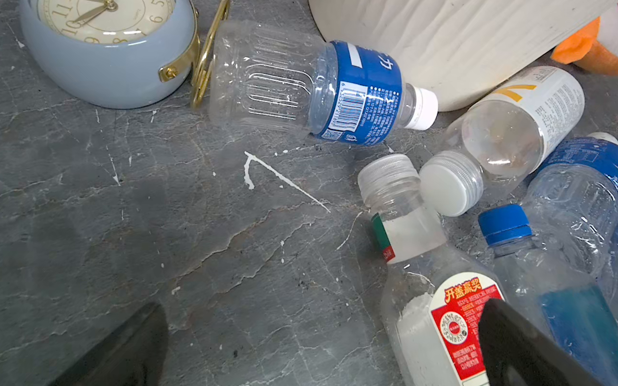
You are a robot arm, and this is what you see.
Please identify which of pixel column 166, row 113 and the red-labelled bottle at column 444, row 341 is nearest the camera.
the red-labelled bottle at column 444, row 341
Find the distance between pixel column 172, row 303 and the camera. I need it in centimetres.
18.5 centimetres
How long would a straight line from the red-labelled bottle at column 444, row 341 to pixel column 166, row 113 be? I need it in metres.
0.203 metres
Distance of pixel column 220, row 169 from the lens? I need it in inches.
8.4 inches
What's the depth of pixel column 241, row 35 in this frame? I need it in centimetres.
17.4 centimetres
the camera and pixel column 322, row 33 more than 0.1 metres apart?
yes
